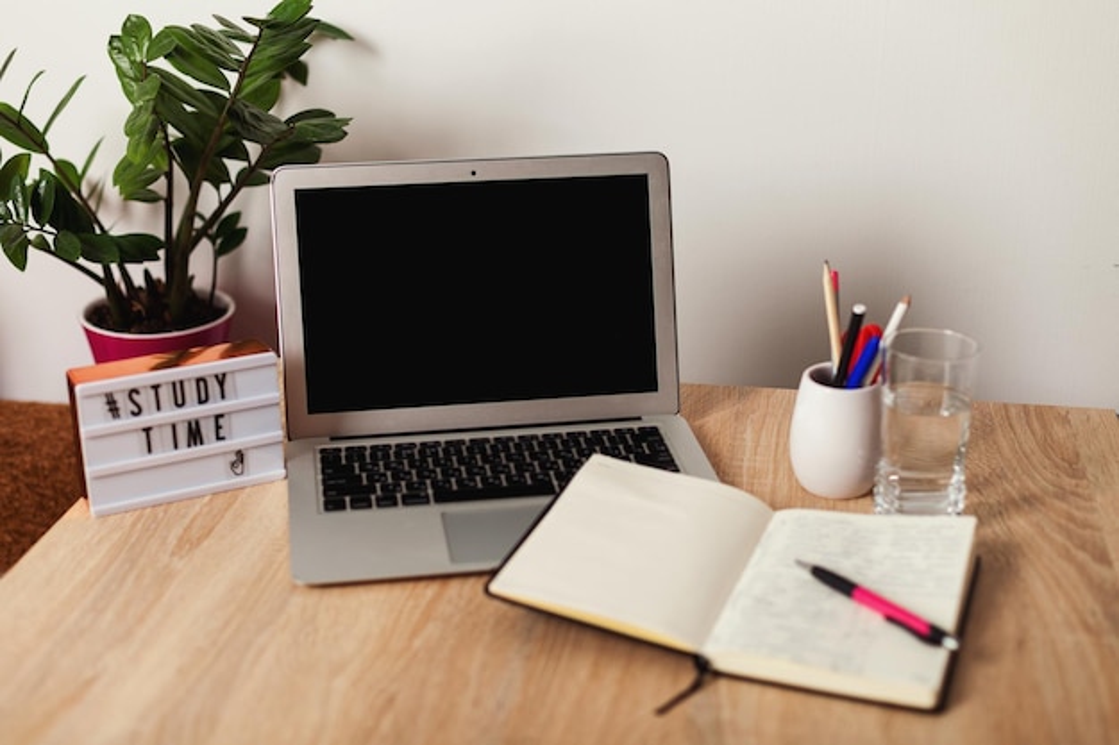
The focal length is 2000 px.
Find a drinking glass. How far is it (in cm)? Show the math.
Position in the image: (925, 422)
Endpoints: (916, 513), (933, 329)
Apparent size = √((933 - 916)² + (513 - 329)²) = 185 px
True size ≈ 13.3 cm
Distance = focal length · true size / apparent size = 2000 · 13.3 / 185 = 143.8 cm
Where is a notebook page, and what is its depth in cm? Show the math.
Position in the image: (637, 552)
Endpoints: (494, 577), (762, 531)
Apparent size = √((762 - 494)² + (577 - 531)²) = 272 px
True size ≈ 18.4 cm
Distance = focal length · true size / apparent size = 2000 · 18.4 / 272 = 135.3 cm
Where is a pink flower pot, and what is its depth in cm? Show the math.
Position in the image: (156, 342)
Endpoints: (90, 345), (231, 324)
Apparent size = √((231 - 90)² + (345 - 324)²) = 143 px
True size ≈ 13.0 cm
Distance = focal length · true size / apparent size = 2000 · 13.0 / 143 = 181.8 cm
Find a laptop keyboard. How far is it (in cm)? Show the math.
Position in the image: (476, 465)
Endpoints: (322, 483), (665, 447)
Apparent size = √((665 - 322)² + (483 - 447)²) = 345 px
True size ≈ 26.0 cm
Distance = focal length · true size / apparent size = 2000 · 26.0 / 345 = 150.7 cm
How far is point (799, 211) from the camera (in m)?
1.841
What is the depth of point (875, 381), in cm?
147.0
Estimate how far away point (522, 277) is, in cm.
157.8
